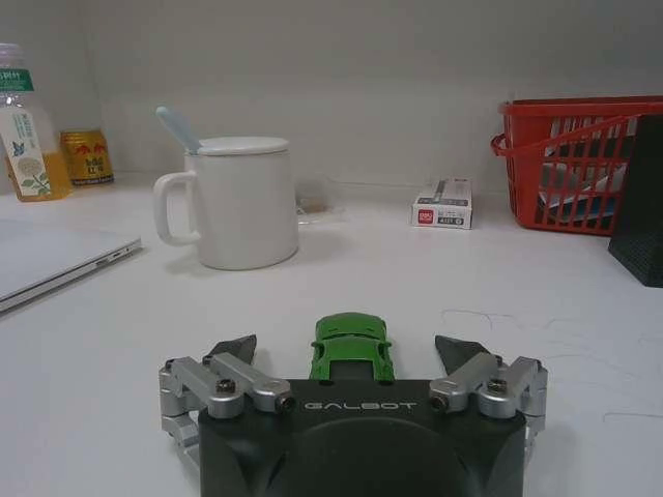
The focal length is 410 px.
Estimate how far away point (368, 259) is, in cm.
34.4
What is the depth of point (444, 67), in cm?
51.9
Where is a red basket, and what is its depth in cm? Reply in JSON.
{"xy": [567, 147], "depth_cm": 34.7}
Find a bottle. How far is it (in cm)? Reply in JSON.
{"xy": [28, 144], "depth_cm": 54.7}
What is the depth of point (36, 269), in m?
0.31
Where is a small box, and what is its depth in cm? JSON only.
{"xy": [442, 206], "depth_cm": 40.7}
